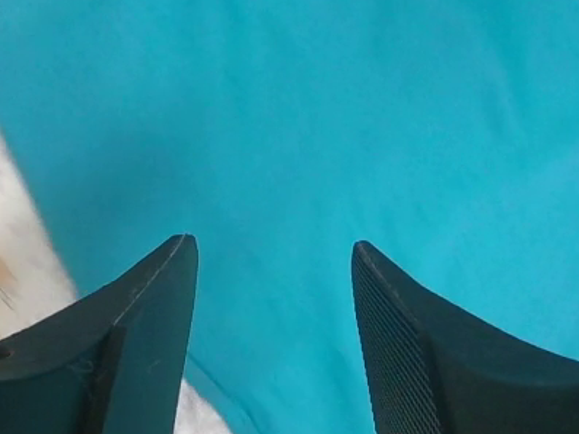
Would you say the point at column 353, row 201 sits under 20 inches away from the camera? Yes or no? Answer: yes
Let me know the depth of the point at column 395, row 175. Give it in inches. A rough figure will do. Answer: 11
Is the point at column 282, row 182 at less than 6 inches from the camera? Yes or no? Answer: no
